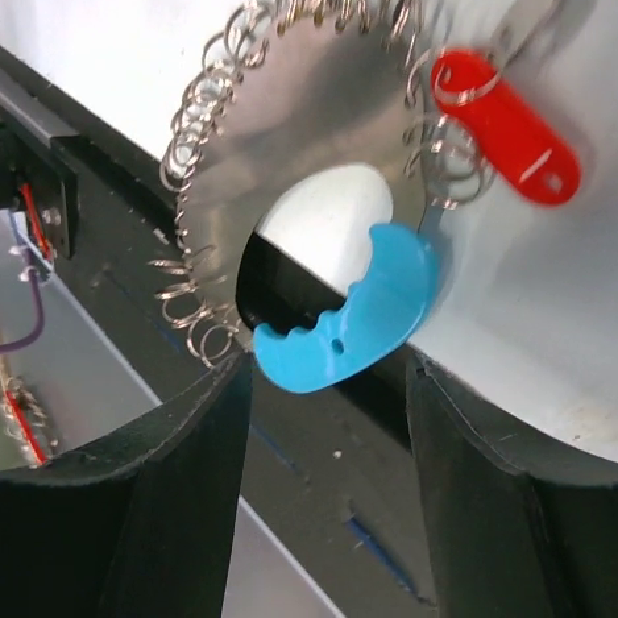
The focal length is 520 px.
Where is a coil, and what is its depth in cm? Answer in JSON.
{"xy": [237, 50], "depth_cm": 20.3}
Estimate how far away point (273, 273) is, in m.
0.234
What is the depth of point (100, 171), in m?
0.324
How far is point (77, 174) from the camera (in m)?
0.340
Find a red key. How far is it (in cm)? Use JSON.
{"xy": [518, 144], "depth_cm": 12.9}
